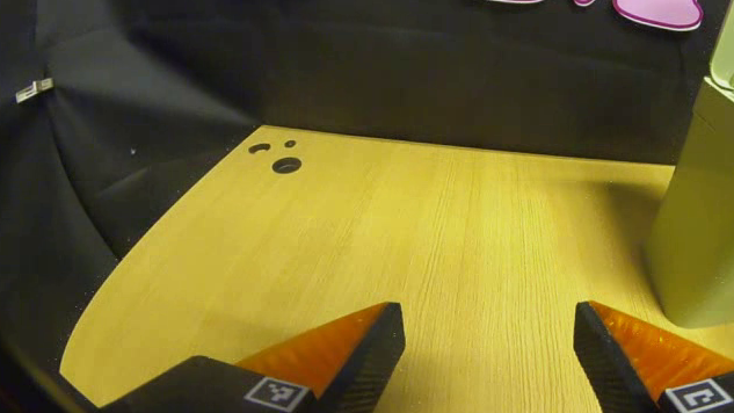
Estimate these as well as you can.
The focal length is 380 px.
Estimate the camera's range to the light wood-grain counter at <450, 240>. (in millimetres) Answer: Around 478 mm.
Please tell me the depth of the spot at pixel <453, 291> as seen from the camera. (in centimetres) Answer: Around 41.2 cm.
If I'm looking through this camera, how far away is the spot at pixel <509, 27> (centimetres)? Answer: Around 41.8 cm.
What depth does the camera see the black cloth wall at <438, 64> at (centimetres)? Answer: Around 49.7 cm.
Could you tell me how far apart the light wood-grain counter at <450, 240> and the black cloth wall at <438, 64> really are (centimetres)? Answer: Around 28.7 cm.
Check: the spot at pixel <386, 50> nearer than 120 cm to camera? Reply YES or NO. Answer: YES.
